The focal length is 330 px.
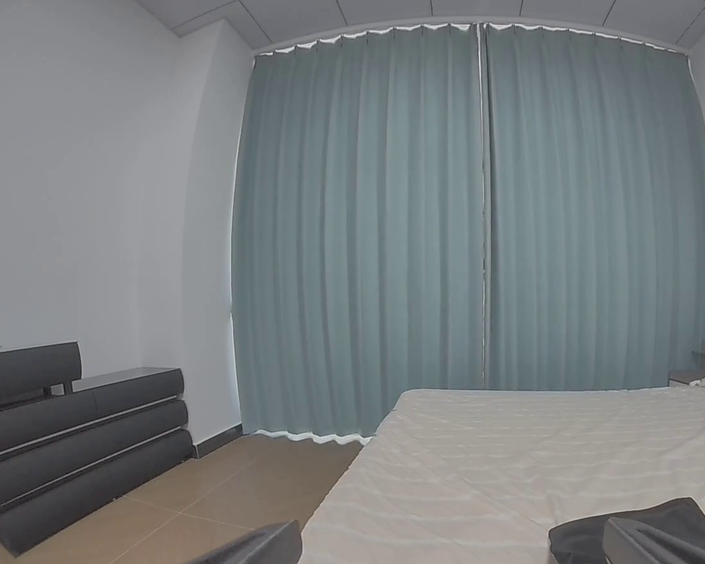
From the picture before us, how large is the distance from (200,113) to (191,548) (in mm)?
2321

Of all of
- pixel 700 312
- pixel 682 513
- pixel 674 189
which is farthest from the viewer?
pixel 674 189

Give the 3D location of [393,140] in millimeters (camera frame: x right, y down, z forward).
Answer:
(224, -920, 2140)

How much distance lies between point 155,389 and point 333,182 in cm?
160.4

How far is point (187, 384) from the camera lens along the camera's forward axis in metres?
1.902

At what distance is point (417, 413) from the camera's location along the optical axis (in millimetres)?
1159

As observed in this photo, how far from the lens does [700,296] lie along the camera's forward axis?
4.583ft

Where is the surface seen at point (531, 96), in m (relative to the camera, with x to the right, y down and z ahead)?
(1.070, -1.288, 1.904)

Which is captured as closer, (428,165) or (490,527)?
(490,527)

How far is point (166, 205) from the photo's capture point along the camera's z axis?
204.0 cm

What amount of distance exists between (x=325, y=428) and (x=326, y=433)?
0.037 metres

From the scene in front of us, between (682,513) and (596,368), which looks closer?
(682,513)

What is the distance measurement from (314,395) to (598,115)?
8.718 ft

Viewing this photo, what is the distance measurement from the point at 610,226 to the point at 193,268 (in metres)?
2.549

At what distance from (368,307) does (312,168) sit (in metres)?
1.006

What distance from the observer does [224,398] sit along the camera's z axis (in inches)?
84.95

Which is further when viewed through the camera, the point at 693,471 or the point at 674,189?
the point at 674,189

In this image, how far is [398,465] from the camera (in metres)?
0.713

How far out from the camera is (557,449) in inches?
26.86

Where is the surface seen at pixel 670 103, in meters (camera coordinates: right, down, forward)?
(2.051, -1.449, 1.574)

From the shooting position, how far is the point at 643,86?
1.654 meters

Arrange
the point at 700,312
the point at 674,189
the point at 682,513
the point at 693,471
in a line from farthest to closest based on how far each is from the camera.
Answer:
the point at 674,189, the point at 700,312, the point at 693,471, the point at 682,513

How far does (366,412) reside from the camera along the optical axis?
79.68 inches
